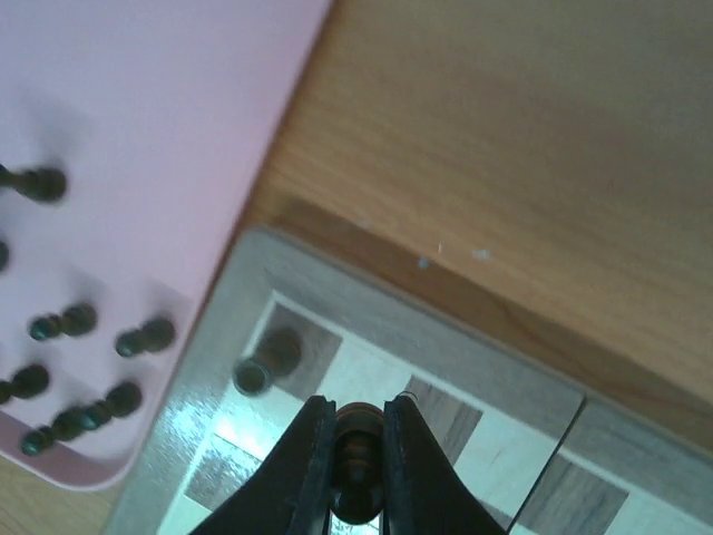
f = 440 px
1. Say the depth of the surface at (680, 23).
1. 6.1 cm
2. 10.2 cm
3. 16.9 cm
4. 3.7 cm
3.
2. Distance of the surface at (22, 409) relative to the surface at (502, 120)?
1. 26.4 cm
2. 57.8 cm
1.
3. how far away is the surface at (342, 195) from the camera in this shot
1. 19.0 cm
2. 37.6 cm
1.
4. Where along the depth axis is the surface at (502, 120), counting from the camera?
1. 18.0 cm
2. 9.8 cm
1.
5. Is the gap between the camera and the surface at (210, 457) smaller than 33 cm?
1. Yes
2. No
1.
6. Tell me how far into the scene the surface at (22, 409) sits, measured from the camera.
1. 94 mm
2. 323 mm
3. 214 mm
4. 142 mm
3.
